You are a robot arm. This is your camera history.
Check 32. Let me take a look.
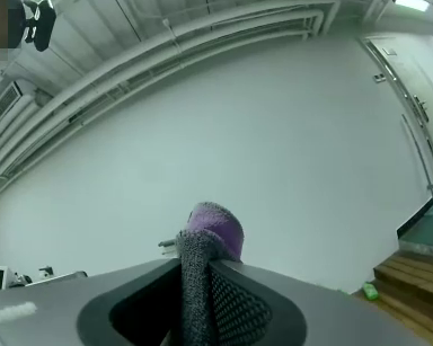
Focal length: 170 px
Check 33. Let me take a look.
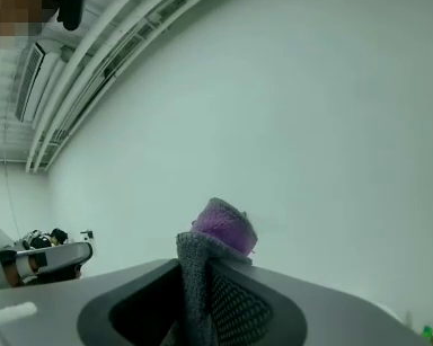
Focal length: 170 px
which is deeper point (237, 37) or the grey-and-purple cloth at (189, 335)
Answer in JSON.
{"result": "point (237, 37)"}

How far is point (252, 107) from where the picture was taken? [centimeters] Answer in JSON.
{"result_cm": 85}

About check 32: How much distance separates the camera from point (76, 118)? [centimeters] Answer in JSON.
{"result_cm": 170}

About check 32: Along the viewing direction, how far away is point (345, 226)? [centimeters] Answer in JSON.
{"result_cm": 121}

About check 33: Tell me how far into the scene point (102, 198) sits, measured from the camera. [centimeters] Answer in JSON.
{"result_cm": 155}

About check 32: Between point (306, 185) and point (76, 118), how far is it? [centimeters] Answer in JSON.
{"result_cm": 265}

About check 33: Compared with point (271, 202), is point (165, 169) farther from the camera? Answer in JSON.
{"result": true}

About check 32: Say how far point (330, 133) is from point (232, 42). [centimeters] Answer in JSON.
{"result_cm": 128}

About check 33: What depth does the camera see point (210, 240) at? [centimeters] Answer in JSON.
{"result_cm": 10}

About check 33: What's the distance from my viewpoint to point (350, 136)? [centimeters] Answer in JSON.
{"result_cm": 65}

